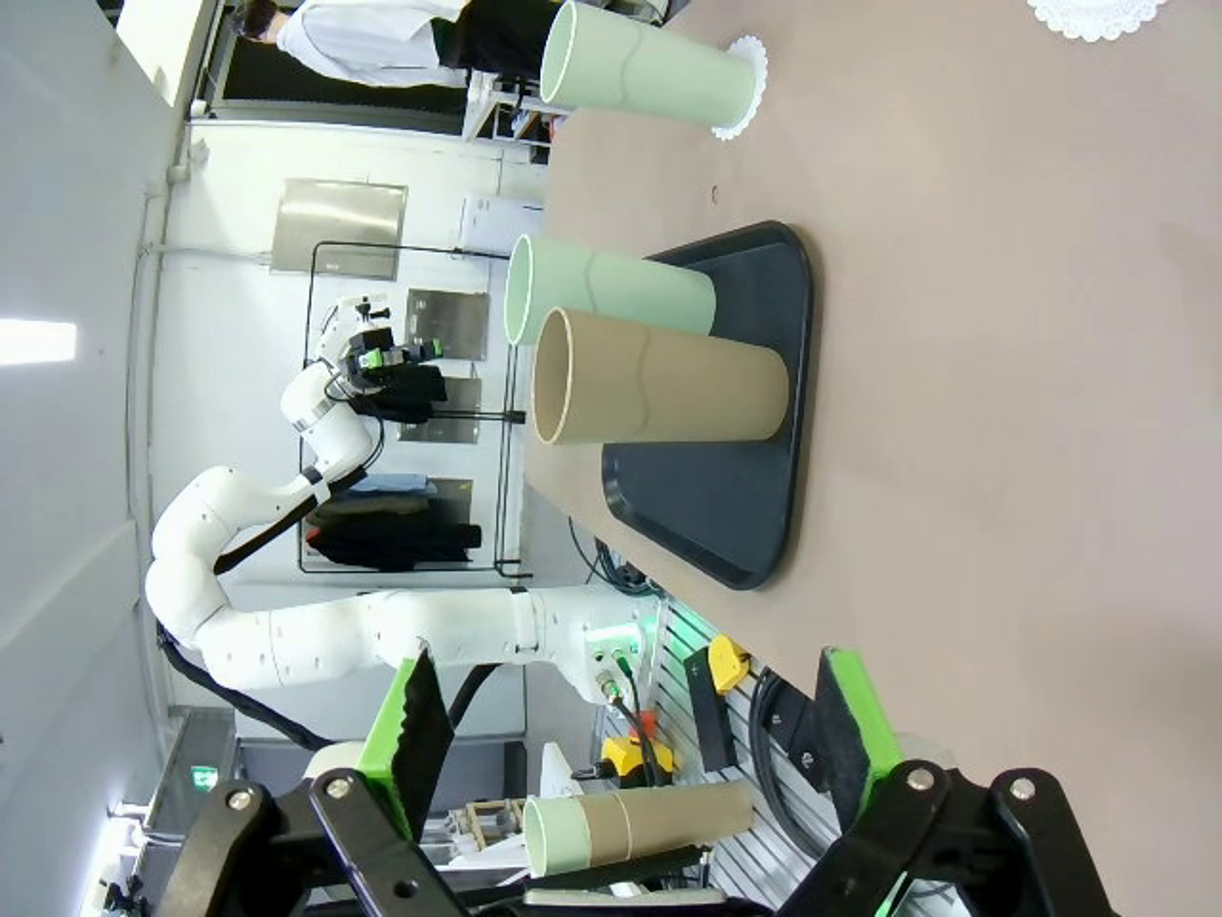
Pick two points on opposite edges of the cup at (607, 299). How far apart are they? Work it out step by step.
Actual span ≈ 16.9 cm
Opposite edges: (506, 287), (712, 313)
Apparent span = √((712 − 506)² + (313 − 287)²) = 208 px
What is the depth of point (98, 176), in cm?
239.3
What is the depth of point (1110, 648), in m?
0.230
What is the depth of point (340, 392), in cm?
103.3
